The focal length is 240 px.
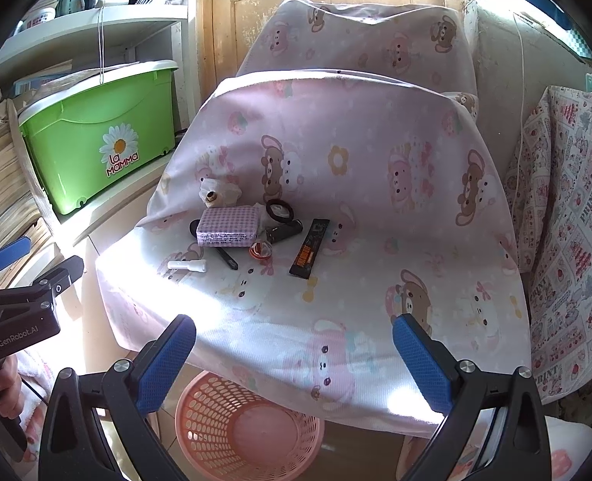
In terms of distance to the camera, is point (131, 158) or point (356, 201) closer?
point (356, 201)

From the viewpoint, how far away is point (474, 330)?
183 mm

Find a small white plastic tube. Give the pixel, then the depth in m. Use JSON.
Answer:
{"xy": [187, 265], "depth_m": 0.257}

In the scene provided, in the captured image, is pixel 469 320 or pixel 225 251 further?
pixel 225 251

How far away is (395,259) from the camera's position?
0.890 ft

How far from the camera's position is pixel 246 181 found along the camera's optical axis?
0.331 m

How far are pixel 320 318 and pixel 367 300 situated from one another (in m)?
0.052

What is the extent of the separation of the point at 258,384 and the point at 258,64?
1.725ft

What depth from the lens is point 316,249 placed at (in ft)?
0.911

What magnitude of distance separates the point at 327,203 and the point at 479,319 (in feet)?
0.782

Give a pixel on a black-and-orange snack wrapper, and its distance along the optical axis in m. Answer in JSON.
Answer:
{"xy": [309, 248], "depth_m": 0.278}

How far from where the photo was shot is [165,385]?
6.7cm

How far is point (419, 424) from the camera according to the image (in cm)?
12.7

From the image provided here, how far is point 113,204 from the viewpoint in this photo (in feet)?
1.347

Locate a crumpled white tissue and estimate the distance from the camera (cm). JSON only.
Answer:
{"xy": [214, 189], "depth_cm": 31.0}

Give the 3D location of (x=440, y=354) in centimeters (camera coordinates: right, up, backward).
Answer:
(5.3, -4.2, -6.8)

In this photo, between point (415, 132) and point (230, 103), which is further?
point (230, 103)

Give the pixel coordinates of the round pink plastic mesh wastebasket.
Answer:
(249, 427)

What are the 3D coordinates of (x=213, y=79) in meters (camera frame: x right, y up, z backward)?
(-0.287, 0.564, -0.654)

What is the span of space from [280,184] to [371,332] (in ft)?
0.709

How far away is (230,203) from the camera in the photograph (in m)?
0.325

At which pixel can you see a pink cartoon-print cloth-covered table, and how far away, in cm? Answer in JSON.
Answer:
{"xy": [372, 202], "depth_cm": 28.6}
